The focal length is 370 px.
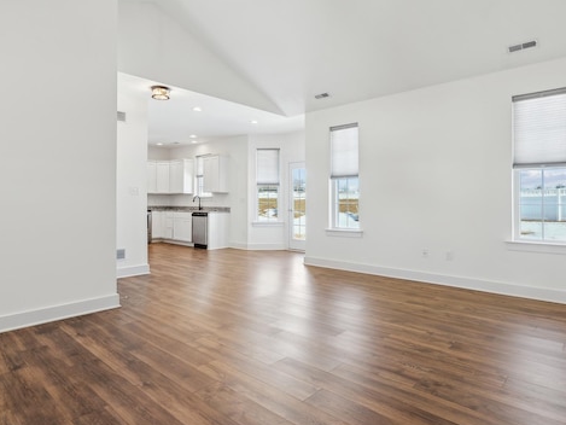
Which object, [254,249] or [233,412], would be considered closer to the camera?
[233,412]

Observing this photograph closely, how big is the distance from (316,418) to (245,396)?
429 mm

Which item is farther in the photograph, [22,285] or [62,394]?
[22,285]

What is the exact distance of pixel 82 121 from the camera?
11.6 feet

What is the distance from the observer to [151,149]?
10586 mm

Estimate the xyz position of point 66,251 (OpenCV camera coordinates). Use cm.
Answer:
(-205, 37, 349)

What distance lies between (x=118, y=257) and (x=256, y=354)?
11.4 ft

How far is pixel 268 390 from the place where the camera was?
220cm

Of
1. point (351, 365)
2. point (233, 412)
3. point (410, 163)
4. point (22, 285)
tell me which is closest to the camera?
point (233, 412)

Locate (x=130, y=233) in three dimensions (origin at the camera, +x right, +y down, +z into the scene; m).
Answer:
(-2.25, 0.30, 5.46)

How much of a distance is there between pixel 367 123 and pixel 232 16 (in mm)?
2515

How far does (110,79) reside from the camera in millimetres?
3673

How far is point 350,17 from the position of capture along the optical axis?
4.16 metres

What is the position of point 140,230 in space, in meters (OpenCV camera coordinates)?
(-2.15, 0.26, 5.57)

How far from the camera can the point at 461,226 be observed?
4820mm

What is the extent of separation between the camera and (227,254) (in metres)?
7.88

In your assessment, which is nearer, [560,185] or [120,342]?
[120,342]

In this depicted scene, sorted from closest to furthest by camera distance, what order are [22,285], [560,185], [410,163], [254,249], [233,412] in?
[233,412] → [22,285] → [560,185] → [410,163] → [254,249]

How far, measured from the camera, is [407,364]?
256cm

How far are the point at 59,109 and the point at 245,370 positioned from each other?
2872mm

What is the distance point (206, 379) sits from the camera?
91.3 inches

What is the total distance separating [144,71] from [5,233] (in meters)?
2.61

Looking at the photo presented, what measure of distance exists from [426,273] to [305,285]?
1.68 m
